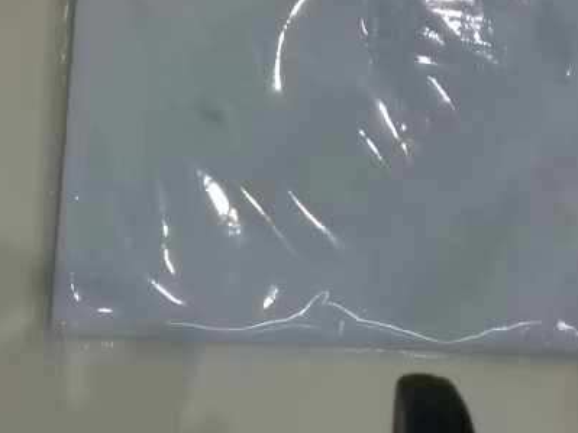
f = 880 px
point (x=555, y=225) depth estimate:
35.8 cm
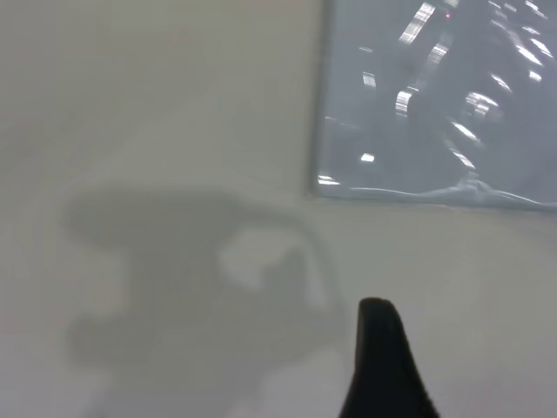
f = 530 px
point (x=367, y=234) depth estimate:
32.2 cm
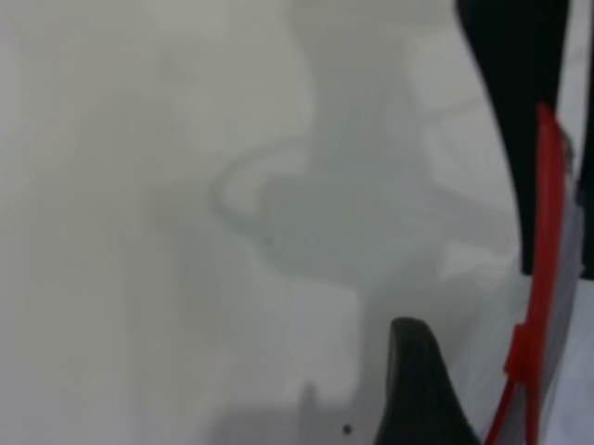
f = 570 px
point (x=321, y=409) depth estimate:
28.7 cm
